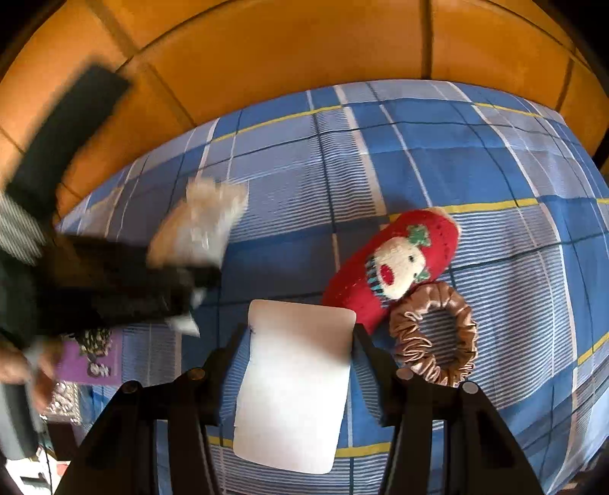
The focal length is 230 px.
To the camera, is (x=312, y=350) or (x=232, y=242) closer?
(x=312, y=350)

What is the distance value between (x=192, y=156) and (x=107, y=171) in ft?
0.920

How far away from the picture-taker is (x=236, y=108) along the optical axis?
0.283 metres

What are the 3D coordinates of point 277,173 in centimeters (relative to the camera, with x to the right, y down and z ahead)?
(-1.9, -8.3, 19.8)

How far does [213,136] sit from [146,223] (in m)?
0.137

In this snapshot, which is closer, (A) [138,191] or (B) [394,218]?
(B) [394,218]

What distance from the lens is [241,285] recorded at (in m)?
0.170

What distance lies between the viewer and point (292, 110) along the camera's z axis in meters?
0.231

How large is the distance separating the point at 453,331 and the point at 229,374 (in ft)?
0.427

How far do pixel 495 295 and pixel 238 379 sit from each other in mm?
166

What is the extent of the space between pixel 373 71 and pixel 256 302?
13.27 inches

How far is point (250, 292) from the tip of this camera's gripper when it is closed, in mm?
55

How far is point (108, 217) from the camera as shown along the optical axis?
266 millimetres

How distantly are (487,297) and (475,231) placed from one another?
0.051 metres

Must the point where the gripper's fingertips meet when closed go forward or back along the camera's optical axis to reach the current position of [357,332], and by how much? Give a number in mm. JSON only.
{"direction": "back", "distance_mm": 29}

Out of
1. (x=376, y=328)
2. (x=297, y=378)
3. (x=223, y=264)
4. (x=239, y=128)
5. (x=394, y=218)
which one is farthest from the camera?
(x=239, y=128)

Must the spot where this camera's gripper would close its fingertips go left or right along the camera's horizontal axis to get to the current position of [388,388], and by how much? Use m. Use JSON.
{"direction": "right", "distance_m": 0.028}

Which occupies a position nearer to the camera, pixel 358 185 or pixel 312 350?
pixel 312 350

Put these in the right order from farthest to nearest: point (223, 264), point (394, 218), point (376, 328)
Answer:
point (223, 264) > point (394, 218) > point (376, 328)

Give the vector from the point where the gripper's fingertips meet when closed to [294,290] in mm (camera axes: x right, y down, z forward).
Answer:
(-5, -20, 30)

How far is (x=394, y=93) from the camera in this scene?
0.206m

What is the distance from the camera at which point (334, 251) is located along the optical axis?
6.32 inches

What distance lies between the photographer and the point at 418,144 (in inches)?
6.83

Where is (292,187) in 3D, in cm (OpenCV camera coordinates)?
(-0.5, -6.6, 18.9)

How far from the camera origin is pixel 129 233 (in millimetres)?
232

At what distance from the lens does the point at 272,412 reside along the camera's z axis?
0.299ft

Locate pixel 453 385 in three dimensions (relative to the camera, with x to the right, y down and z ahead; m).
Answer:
(0.088, 0.068, 0.099)
